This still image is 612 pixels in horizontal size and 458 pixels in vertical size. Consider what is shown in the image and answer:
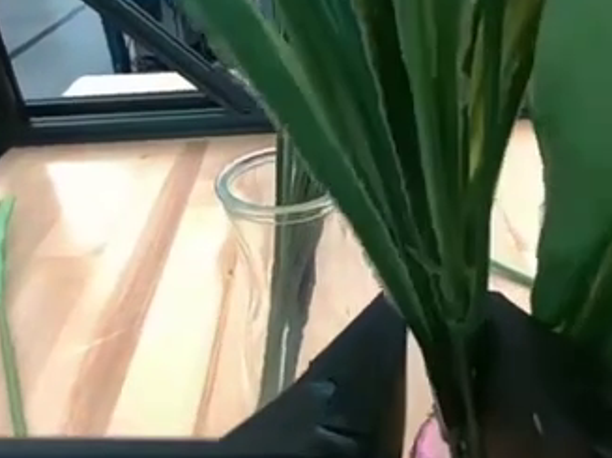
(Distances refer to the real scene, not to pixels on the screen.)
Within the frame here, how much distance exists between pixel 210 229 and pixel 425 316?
360 mm

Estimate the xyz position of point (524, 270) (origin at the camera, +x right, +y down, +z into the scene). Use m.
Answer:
(0.139, 0.026, 0.371)

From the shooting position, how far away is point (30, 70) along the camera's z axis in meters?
3.24

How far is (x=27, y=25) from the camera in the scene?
3.91 m

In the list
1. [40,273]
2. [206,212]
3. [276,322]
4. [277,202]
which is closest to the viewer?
[277,202]

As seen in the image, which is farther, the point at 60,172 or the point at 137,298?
the point at 60,172

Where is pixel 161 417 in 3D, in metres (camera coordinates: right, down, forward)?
(-0.068, 0.091, 0.306)

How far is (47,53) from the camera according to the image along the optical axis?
345.5 cm

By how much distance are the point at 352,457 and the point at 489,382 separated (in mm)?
48

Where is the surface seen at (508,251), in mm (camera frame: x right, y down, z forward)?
(135, 15, 390)

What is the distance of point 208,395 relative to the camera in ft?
1.03

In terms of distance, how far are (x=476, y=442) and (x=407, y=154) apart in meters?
0.05

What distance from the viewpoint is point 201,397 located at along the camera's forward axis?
1.030 ft

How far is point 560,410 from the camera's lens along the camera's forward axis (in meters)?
0.06

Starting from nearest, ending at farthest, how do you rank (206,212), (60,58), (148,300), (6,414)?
(6,414)
(148,300)
(206,212)
(60,58)

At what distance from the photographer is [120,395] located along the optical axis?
0.32 meters

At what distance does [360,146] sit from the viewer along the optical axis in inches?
3.20

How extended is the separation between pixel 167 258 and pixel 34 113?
0.904ft

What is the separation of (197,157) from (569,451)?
1.637ft

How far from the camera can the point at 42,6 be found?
4.25 m

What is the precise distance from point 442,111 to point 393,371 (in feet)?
0.11

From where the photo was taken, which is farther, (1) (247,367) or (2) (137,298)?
(2) (137,298)

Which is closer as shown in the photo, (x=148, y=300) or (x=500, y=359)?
(x=500, y=359)
